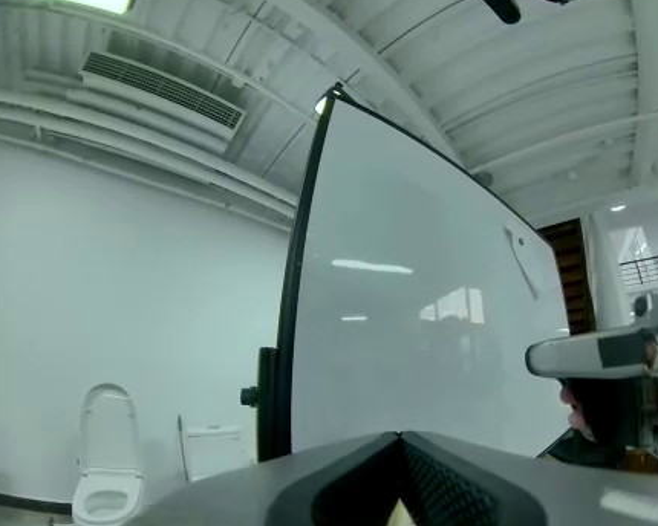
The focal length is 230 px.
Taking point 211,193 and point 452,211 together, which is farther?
point 211,193

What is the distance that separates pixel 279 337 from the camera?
0.272m

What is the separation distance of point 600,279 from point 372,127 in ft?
9.604

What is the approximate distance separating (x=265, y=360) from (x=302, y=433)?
0.326 ft

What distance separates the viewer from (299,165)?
208.8 cm

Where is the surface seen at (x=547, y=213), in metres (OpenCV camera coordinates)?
(2.117, -0.631, 1.704)

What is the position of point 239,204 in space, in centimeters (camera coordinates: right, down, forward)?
(-78.8, -52.4, 208.5)

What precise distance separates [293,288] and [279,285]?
6.222 ft

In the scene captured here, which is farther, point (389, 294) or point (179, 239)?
point (179, 239)

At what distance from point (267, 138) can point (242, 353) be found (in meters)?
1.724

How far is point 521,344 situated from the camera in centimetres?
44.8

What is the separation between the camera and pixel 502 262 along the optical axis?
537 millimetres

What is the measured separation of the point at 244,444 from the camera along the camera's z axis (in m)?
1.428

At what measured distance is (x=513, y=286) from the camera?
0.520m

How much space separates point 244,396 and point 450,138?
6.634ft

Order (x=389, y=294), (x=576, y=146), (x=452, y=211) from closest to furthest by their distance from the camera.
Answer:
(x=389, y=294) < (x=452, y=211) < (x=576, y=146)

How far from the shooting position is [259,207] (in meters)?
2.171

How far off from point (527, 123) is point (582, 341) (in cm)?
205.3

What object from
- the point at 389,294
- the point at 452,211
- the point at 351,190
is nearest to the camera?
the point at 389,294

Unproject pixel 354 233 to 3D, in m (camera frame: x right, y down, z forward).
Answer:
(0.039, -0.048, 0.374)

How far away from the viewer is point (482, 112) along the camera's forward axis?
4.337ft

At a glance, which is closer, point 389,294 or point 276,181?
point 389,294

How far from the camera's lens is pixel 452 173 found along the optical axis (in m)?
0.588
